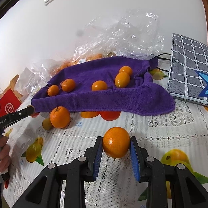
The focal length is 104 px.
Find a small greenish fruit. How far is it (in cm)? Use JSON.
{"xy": [46, 124], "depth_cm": 18.0}
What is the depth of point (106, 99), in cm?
17.7
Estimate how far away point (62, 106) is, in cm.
20.9
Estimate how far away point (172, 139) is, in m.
0.124
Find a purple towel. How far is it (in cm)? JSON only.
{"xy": [107, 98], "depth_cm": 17.5}
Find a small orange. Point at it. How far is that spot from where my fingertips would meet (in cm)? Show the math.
Where the fingertips would meet: at (117, 141), depth ≈ 12.9 cm
Small orange: at (116, 144), depth ≈ 10.2 cm
Ahead = object depth - fingertip depth = 10.2 - 12.9 = -2.7 cm
Right of the fingertips ≈ -0.1 cm
Down from the fingertips ≈ -0.5 cm
Total distance = sqrt(ahead^2 + right^2 + down^2) = sqrt((-2.7)^2 + (-0.1)^2 + (-0.5)^2) = 2.7 cm
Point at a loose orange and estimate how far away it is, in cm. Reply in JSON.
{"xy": [60, 117], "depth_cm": 16.7}
